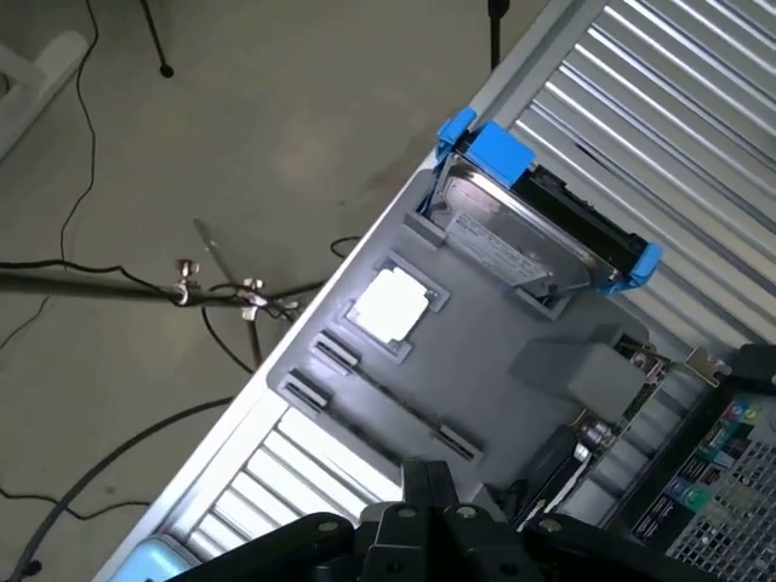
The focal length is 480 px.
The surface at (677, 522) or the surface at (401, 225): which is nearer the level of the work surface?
The surface at (401, 225)
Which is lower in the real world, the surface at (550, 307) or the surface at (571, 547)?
The surface at (550, 307)
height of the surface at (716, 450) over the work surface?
3.3 cm
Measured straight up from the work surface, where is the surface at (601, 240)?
15.2 cm
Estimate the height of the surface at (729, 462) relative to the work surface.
4.9 cm
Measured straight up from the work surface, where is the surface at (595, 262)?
14.7 cm
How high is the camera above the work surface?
36.0 cm
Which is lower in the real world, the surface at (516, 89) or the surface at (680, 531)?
The surface at (516, 89)
